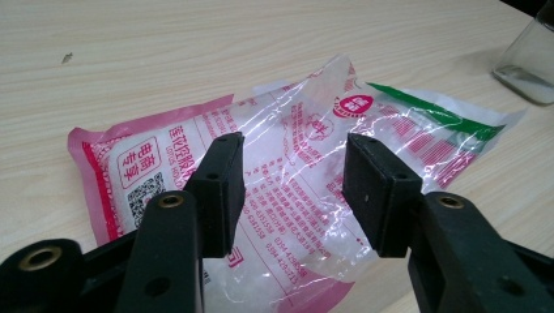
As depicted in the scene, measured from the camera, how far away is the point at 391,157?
9.0 centimetres

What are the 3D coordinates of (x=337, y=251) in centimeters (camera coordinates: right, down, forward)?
(2.9, 4.6, 13.7)

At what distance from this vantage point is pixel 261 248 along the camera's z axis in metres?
0.131

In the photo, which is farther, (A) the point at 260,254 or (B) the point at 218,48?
(B) the point at 218,48

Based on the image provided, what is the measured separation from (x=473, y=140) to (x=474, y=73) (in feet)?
0.781

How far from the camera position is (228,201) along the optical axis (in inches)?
3.15

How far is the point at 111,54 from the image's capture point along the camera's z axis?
0.250m

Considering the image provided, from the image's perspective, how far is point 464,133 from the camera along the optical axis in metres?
0.158

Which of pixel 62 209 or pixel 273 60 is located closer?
pixel 62 209

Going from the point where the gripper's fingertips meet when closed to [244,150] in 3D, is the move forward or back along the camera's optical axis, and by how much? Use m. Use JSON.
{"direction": "forward", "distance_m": 0.033}

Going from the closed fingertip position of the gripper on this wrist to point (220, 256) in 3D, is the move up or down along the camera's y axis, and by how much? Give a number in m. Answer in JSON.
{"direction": "down", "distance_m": 0.022}

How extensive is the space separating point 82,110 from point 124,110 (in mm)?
28

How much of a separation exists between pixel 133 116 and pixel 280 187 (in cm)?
13.0

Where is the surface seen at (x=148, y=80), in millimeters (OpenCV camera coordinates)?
(-107, -64, 236)

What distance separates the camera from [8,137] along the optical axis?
7.13 inches

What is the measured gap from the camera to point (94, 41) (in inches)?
10.16

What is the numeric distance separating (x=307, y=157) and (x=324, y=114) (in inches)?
1.43

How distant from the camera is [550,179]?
23.6cm

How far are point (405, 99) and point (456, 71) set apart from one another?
0.205 m

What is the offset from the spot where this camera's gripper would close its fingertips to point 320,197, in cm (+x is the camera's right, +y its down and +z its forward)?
(1.3, 1.4, 3.5)

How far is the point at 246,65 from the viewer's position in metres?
0.270

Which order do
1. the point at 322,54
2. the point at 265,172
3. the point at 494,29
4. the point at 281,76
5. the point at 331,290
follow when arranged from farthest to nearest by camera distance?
1. the point at 494,29
2. the point at 322,54
3. the point at 281,76
4. the point at 265,172
5. the point at 331,290

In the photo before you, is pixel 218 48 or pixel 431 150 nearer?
pixel 431 150

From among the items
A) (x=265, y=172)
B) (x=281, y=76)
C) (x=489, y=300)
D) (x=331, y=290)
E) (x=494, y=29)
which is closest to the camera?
(x=489, y=300)

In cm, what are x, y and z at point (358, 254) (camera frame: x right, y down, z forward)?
(3.9, 4.7, 13.6)

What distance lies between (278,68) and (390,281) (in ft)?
0.671

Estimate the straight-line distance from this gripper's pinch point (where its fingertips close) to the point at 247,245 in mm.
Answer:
44
